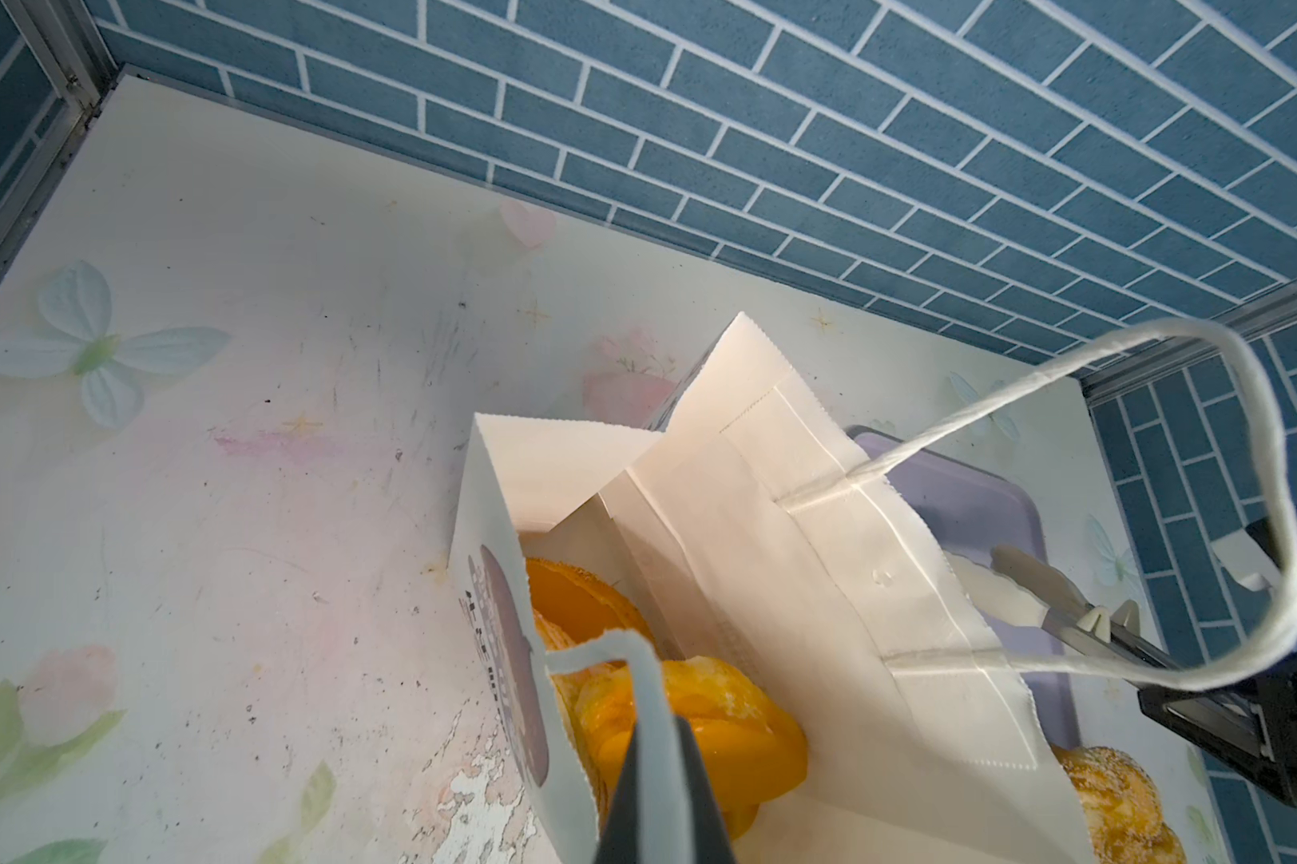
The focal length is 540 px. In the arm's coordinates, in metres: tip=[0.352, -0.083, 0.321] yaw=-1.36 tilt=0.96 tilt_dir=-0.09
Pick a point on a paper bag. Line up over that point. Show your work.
Paper bag: pixel (723, 461)
Spot straight below the gripper: (467, 708)
Offset right in the picture: about 0.070 m
Offset up in the picture: about 0.091 m
Picture right, in the arm's axes = (cos(yaw), sin(yaw)) = (cos(-1.36), sin(-1.36)) = (0.209, -0.978)
Picture up, in the arm's axes = (-sin(yaw), cos(yaw)) = (0.978, 0.209)
Move = offset right * picture right + offset up * picture up = 0.070 * (0.209, -0.978) + 0.091 * (0.978, 0.209) = (0.104, -0.049) m
Target = tip + move = (0.352, -0.083) + (0.104, -0.049) = (0.456, -0.132) m
Length of the move = sqrt(0.104^2 + (-0.049)^2) = 0.115 m
Lined up before the move (within 0.02 m)? 0.115 >= 0.02, so no
